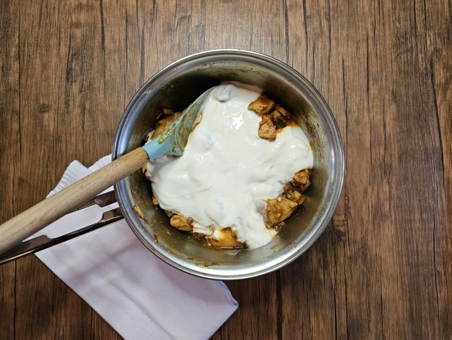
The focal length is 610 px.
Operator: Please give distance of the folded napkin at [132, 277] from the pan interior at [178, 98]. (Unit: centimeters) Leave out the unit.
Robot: 18.4
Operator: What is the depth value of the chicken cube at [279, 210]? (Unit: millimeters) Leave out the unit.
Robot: 566
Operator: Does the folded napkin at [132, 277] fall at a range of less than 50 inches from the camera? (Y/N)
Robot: Y.
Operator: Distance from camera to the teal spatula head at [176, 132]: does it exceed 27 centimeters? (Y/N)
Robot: Y.
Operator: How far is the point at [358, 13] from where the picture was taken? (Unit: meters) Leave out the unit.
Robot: 0.630
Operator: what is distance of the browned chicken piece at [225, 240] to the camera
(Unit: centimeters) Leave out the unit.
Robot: 56.9
